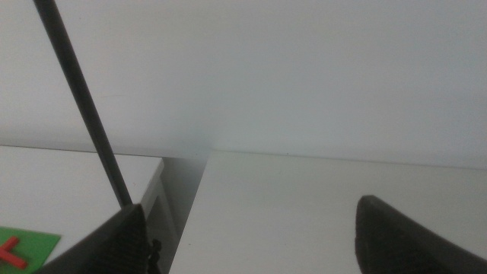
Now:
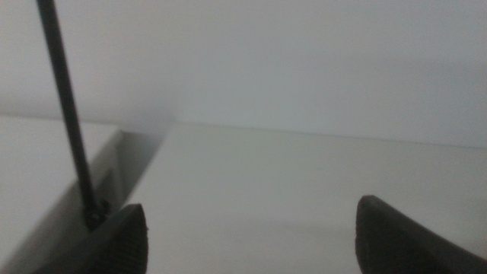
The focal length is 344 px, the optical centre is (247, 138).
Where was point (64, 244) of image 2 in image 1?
out of view
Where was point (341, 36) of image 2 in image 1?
[383, 73]
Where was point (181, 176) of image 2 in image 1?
[226, 221]
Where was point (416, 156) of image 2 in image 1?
[464, 187]
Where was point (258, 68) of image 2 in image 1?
[295, 104]
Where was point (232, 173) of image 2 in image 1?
[274, 216]
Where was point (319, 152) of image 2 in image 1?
[360, 186]
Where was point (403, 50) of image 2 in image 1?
[452, 83]
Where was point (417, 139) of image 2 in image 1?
[466, 164]
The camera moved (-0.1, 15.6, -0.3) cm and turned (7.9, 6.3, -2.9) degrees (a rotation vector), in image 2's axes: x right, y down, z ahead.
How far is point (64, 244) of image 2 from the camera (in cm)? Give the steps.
Same point in image 1: out of view, so can't triangulate
Depth by eye: about 54.3 cm
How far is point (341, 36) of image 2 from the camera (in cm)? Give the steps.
Same point in image 1: (383, 73)
Lens distortion: small
With the camera's turn undone = (383, 73) rotated by (-7.9, -6.3, 2.9) degrees = (341, 128)
Shift in y = 128 - 36 = 92 px
Pixels from centre = 128 - 138 = -10 px
Depth = (focal length * move down - pixels from centre * move ahead) / shift = (344 * 15.6 - (-10) * (-0.3)) / 92 = (5366.4 - 3) / 92 = 5363.4 / 92 = 58.3 cm
